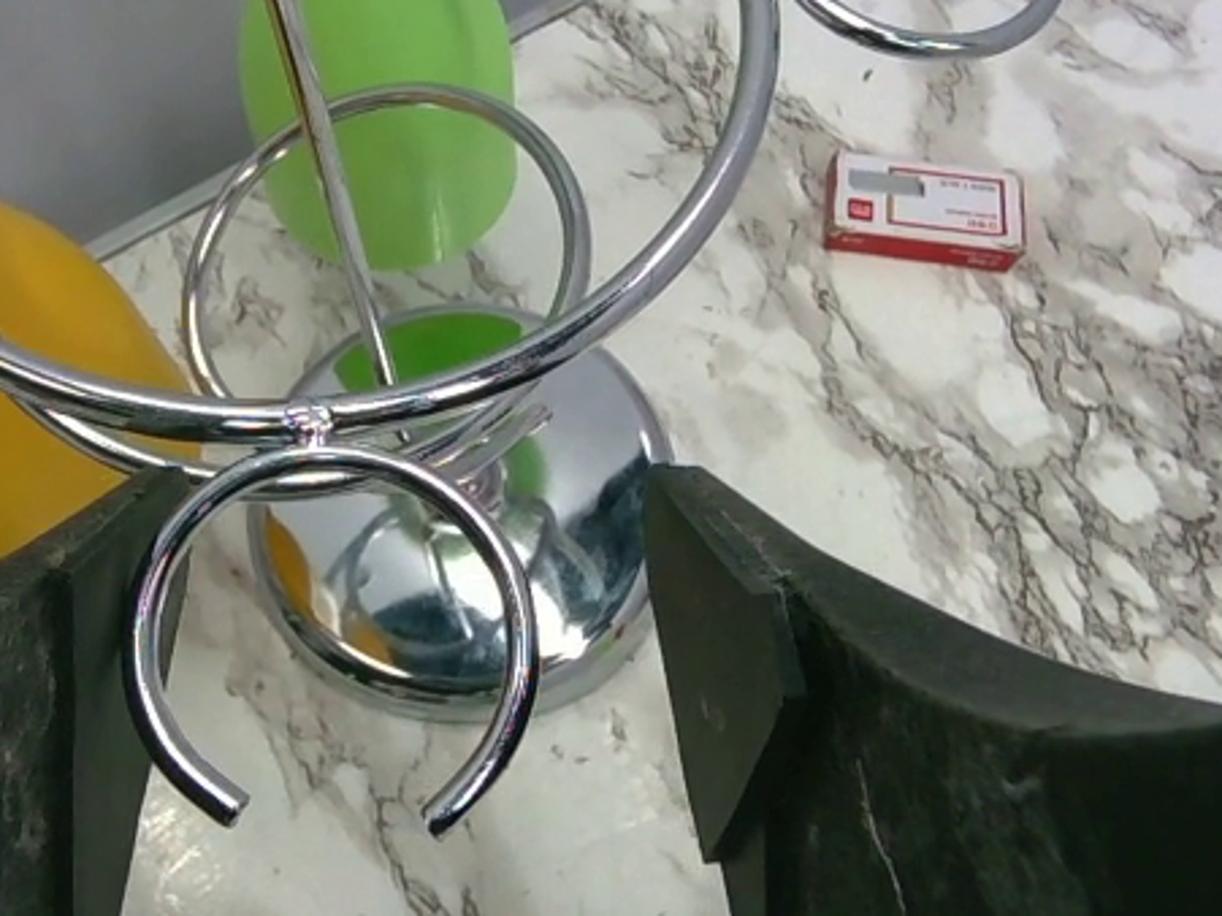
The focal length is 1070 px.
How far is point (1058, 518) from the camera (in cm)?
35.7
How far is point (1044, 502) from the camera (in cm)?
36.0
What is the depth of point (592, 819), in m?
0.323
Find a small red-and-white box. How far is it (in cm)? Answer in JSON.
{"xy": [890, 207], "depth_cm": 40.2}
